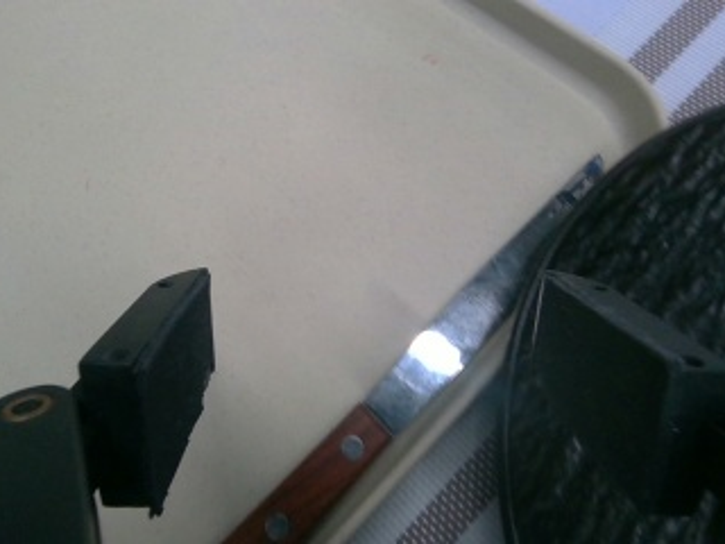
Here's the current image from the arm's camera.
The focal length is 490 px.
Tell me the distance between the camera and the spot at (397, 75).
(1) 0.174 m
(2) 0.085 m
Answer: (1)
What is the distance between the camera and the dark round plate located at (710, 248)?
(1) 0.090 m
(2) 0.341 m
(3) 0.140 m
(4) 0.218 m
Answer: (3)
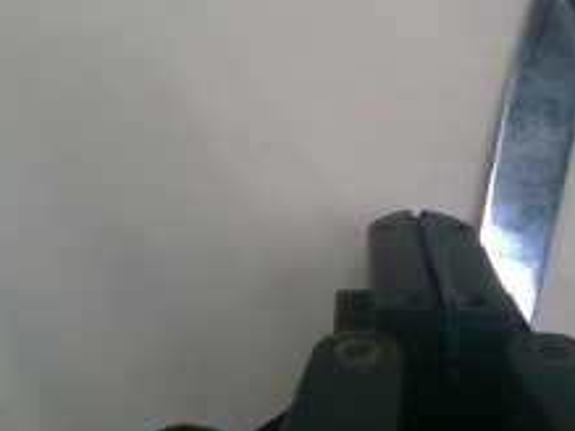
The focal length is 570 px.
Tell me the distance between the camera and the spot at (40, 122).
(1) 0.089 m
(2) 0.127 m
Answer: (2)
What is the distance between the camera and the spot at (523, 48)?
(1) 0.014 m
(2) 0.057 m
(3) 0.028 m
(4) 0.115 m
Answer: (4)
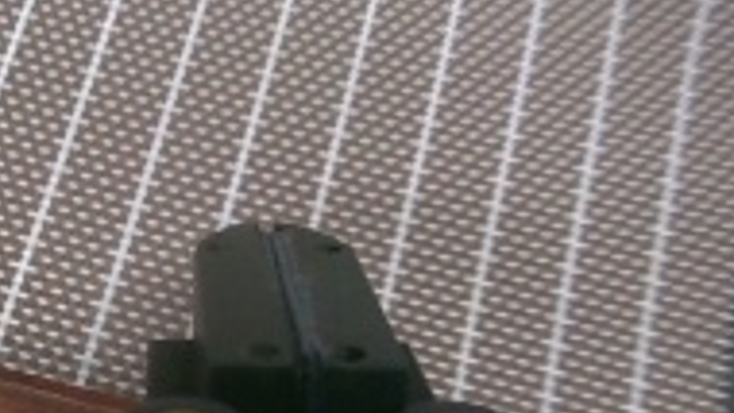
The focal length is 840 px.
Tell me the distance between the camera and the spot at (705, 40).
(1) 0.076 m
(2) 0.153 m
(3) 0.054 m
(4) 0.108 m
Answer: (2)
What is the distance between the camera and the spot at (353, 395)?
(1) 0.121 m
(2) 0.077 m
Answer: (2)
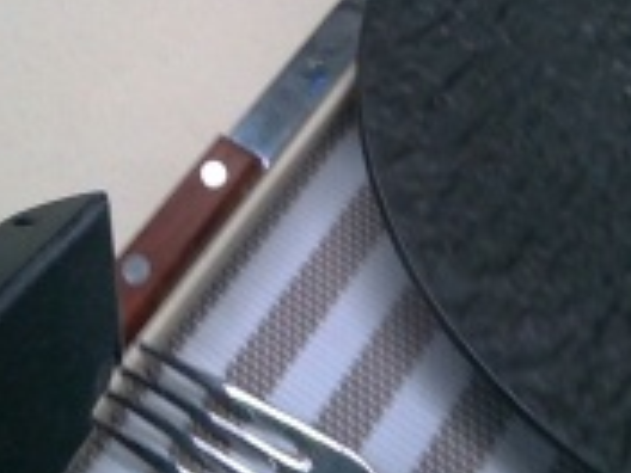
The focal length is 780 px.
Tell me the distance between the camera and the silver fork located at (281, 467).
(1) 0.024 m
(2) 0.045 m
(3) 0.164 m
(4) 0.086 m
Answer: (3)
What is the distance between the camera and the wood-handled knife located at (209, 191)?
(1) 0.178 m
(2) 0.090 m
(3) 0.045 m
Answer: (1)
